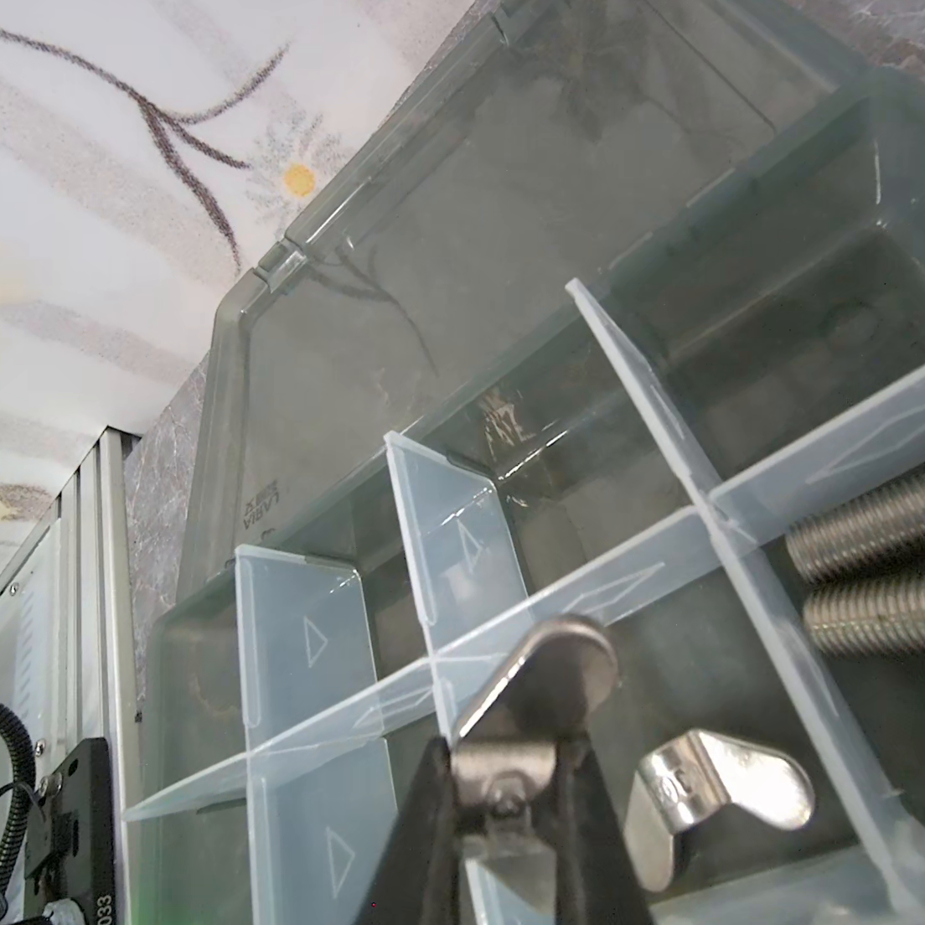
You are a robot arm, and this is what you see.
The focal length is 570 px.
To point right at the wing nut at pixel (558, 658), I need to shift 0.9 centimeters right and 2.3 centimeters up.
